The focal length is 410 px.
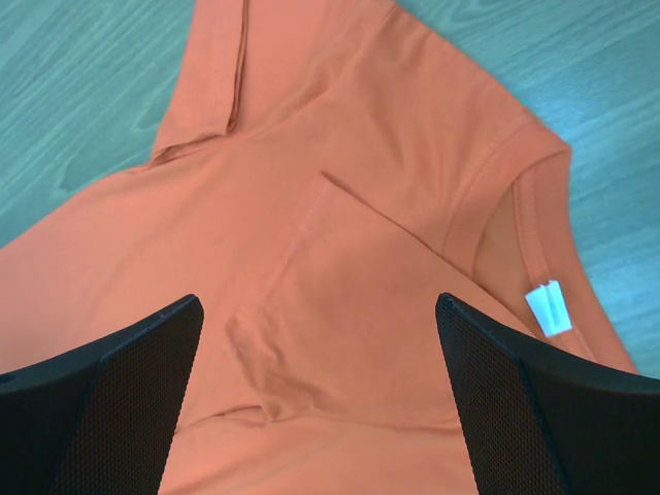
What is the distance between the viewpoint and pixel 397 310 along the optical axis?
0.27 meters

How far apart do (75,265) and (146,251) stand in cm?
8.9

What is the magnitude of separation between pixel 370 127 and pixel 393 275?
0.319 ft

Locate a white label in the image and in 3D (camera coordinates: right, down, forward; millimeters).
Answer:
(548, 307), at (120, 32, 223)

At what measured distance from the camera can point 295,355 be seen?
11.89 inches

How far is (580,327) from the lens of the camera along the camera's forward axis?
9.15 inches

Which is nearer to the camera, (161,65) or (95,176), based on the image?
(161,65)

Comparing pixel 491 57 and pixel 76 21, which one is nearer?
pixel 491 57

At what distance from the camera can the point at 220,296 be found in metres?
0.32

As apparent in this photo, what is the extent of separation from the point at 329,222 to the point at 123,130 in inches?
7.66

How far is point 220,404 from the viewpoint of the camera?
334 mm

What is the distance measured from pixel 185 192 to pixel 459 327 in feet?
0.84

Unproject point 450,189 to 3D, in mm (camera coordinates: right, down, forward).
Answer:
(72, -37, 248)

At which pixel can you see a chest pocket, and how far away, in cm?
(341, 300), 28.3 cm

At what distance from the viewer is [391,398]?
28.0 centimetres

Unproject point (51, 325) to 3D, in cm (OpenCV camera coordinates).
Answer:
(-27.8, 7.5, 39.4)

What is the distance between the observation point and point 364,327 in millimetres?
280

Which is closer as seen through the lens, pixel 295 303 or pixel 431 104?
pixel 431 104

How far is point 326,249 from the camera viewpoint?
282 mm
